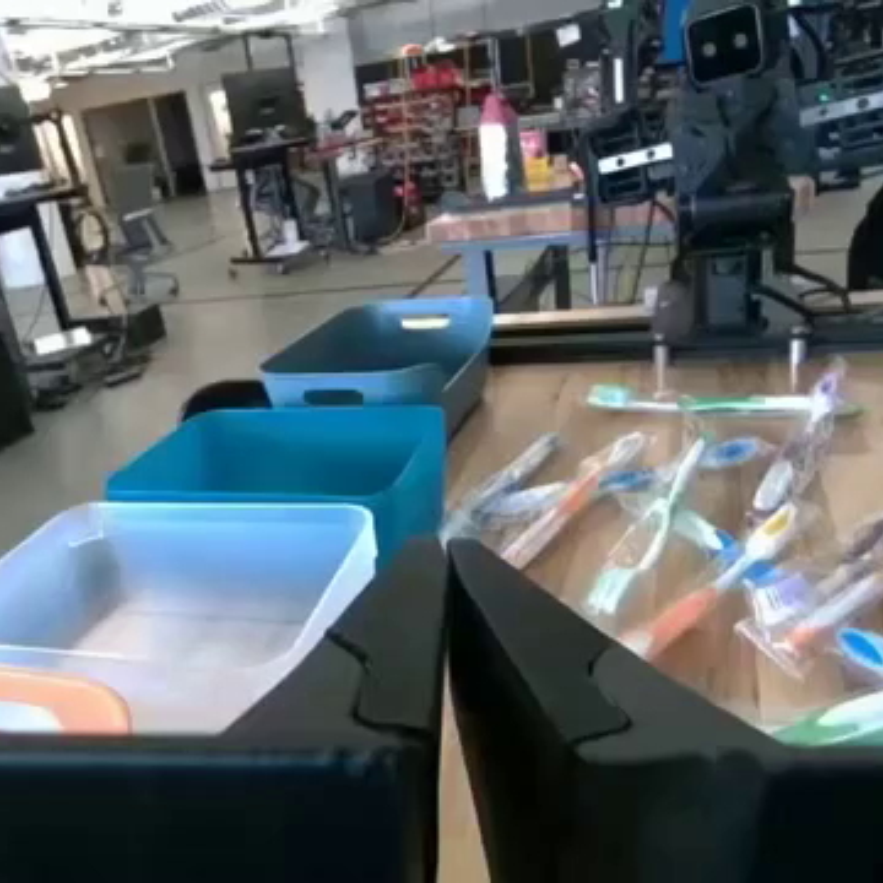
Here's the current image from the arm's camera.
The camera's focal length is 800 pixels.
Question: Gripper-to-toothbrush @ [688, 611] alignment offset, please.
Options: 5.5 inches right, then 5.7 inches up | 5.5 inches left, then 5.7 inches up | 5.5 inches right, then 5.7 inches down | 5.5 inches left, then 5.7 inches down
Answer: 5.5 inches right, then 5.7 inches down

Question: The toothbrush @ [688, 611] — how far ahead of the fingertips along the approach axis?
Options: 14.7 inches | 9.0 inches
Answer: 9.0 inches

